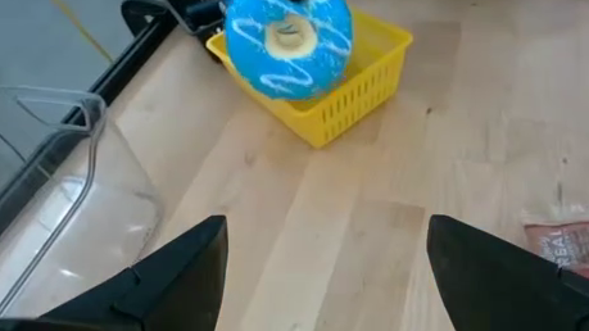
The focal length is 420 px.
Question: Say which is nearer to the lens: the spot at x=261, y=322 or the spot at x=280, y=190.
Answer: The spot at x=261, y=322

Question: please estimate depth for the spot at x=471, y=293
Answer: 8.7 centimeters

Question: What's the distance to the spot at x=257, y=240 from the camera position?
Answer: 30.3 centimeters

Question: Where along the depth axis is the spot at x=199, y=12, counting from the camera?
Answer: 50.8 centimeters

